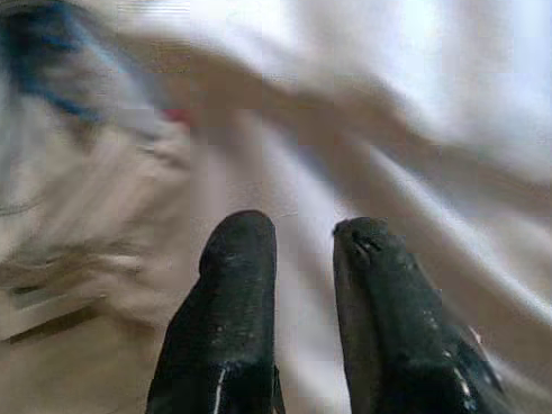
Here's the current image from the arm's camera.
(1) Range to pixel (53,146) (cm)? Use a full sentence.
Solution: The distance between the lens and pixel (53,146) is 48.8 centimeters.
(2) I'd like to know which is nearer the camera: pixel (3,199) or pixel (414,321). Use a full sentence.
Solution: Between pixel (3,199) and pixel (414,321), the lens is nearest to pixel (414,321).
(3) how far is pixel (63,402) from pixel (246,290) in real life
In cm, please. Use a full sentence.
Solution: As the crow flies, pixel (246,290) to pixel (63,402) is 104.1 centimeters.
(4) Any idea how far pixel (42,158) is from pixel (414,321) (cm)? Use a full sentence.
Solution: From pixel (42,158) to pixel (414,321) it is 51.2 centimeters.
